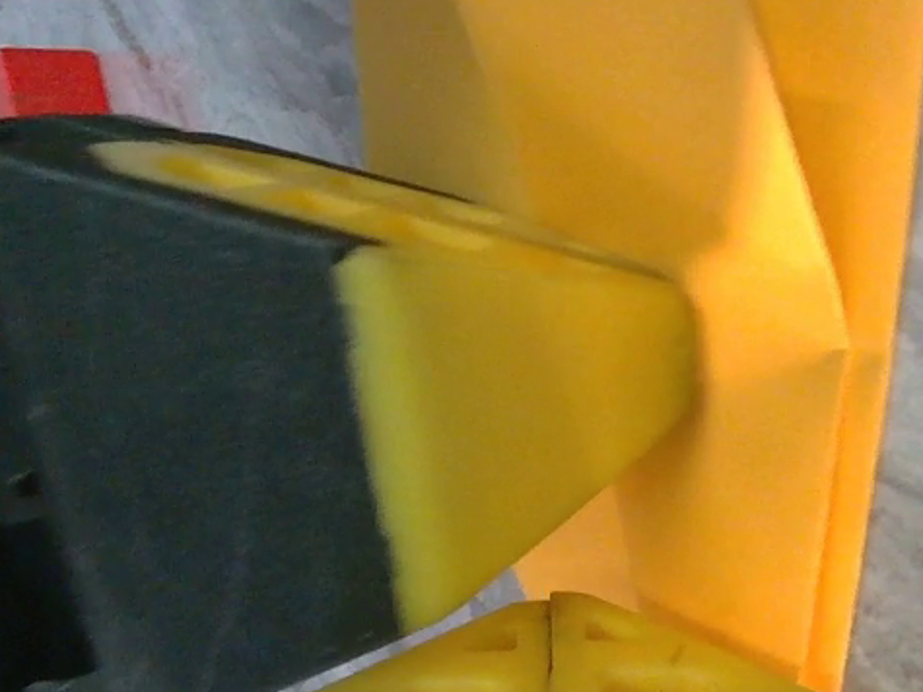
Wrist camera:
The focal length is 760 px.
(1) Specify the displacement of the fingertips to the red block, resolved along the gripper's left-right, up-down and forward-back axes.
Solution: From the current fingertip position, the red block is reached by moving 6.8 inches to the left, 1.8 inches up and 7.9 inches forward.
